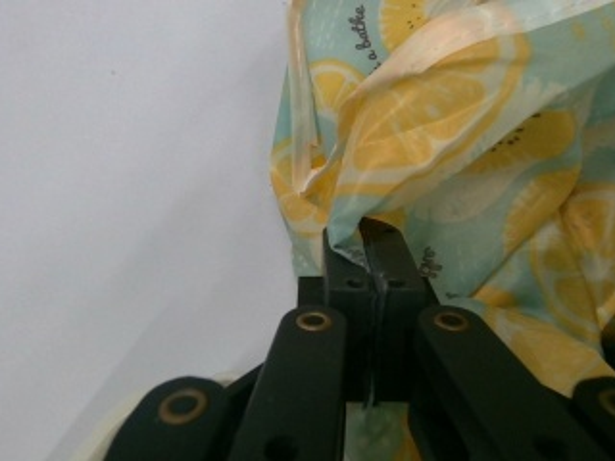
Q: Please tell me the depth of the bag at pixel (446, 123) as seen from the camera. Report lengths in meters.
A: It's 0.090 m away.
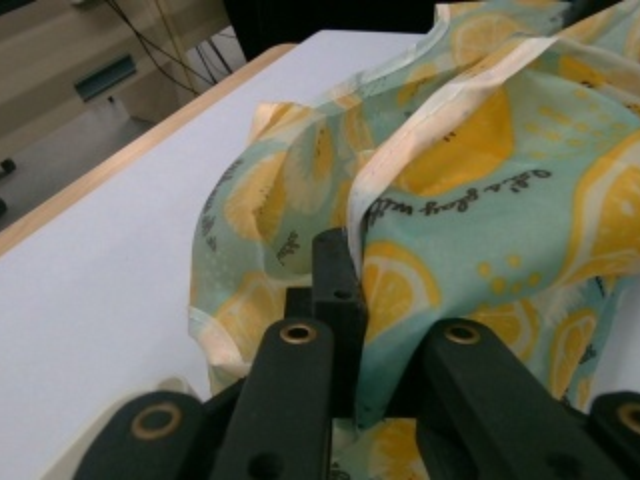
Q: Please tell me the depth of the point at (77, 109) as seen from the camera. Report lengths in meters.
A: It's 1.341 m away.
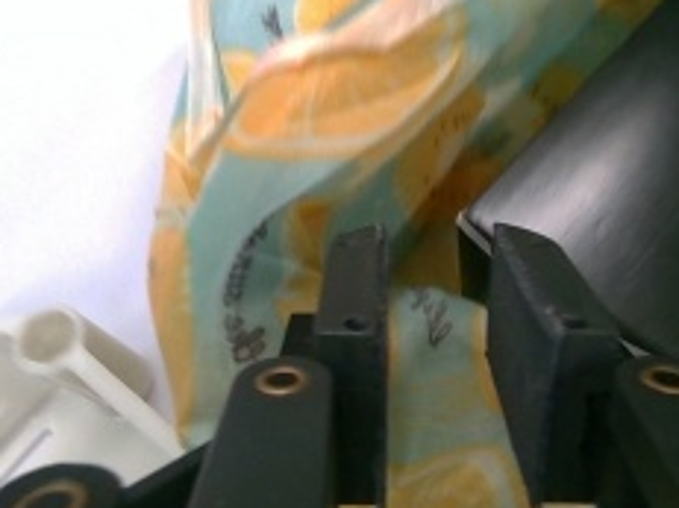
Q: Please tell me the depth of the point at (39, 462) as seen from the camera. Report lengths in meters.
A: It's 0.171 m away.
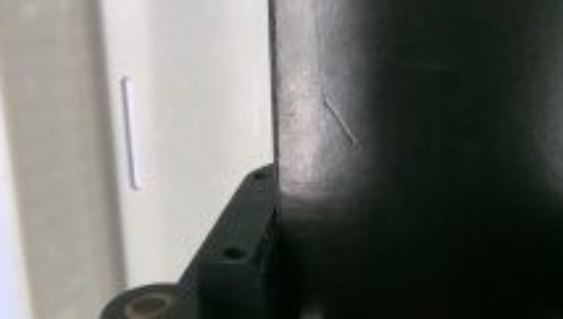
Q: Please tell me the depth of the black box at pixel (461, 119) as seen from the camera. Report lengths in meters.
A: It's 0.074 m away.
